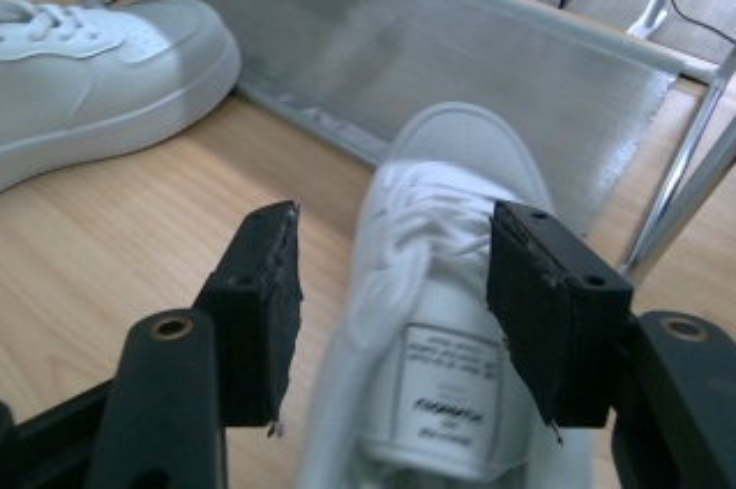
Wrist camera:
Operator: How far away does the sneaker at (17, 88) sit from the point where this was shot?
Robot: Around 27.0 cm
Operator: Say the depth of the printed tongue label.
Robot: Around 15.6 cm
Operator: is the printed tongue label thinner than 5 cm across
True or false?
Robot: True
